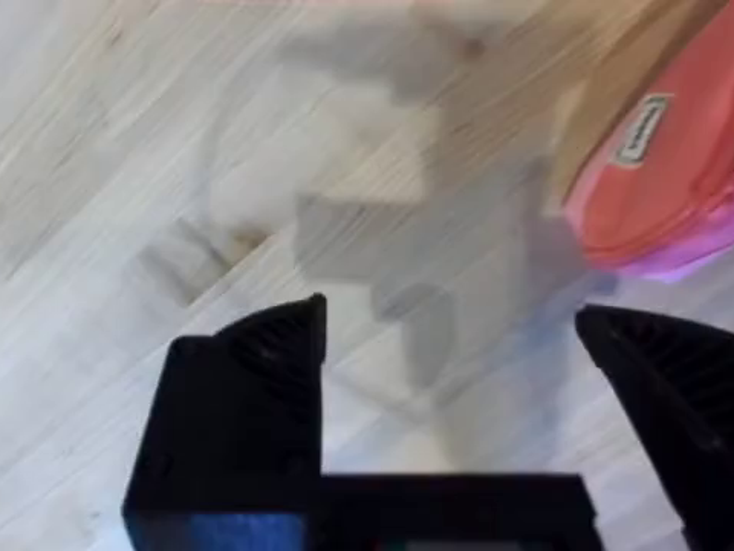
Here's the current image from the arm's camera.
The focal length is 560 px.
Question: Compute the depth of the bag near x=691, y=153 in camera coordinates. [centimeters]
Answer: About 24.8cm.

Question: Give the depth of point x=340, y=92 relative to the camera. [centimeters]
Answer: About 32.3cm.

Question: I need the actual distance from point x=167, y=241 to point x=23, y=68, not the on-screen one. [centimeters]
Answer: About 13.4cm.

